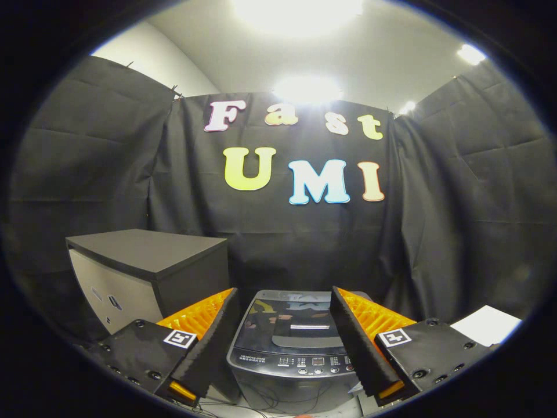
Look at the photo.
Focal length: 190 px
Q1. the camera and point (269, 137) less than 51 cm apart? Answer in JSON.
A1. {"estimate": false}

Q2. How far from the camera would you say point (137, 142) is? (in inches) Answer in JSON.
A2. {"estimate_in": 33.8}

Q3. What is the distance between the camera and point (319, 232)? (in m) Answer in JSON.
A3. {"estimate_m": 1.084}

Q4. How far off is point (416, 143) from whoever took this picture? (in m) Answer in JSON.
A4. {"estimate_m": 1.014}

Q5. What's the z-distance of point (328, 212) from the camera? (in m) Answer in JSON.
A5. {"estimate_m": 1.104}

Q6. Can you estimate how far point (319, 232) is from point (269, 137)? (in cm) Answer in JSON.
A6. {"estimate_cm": 77.7}

